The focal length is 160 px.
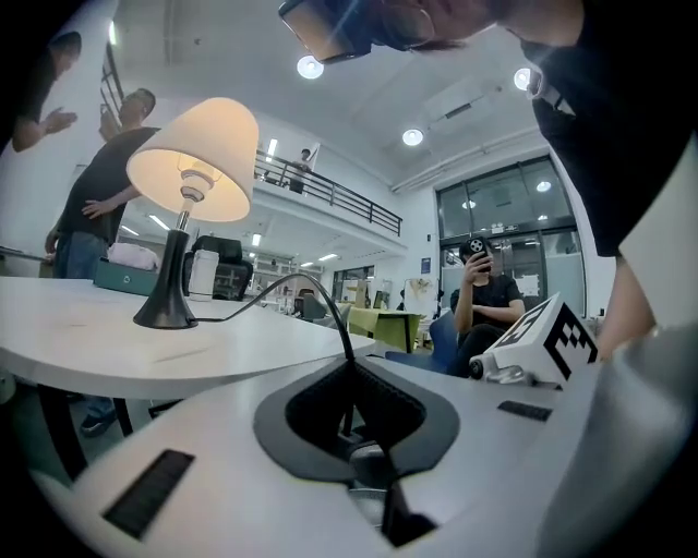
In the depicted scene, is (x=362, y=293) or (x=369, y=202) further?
(x=369, y=202)

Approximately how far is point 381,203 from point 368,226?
126.3cm

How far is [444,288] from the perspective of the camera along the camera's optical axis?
4.13 metres

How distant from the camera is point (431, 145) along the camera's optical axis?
11.728ft

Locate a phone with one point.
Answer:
(478, 249)

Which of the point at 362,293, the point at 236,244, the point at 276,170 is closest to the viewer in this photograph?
the point at 236,244

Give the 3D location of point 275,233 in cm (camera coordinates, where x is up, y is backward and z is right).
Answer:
(123.5, -419.5, -201.8)

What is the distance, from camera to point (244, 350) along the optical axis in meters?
0.15

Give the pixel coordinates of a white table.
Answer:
(99,343)

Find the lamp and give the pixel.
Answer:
(193,165)

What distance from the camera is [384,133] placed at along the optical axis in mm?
3650

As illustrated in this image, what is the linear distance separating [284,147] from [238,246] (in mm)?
4807

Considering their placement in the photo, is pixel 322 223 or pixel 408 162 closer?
pixel 322 223

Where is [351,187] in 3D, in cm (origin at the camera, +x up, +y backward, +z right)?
(246.4, -413.1, 5.6)

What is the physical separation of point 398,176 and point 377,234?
2.56 m

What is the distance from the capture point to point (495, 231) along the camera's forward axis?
3.05 meters

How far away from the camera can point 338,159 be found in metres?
3.99

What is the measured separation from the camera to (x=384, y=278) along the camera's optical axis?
5348mm

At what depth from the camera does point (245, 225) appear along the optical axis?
3.74m

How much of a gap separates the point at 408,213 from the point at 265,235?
438.3 centimetres
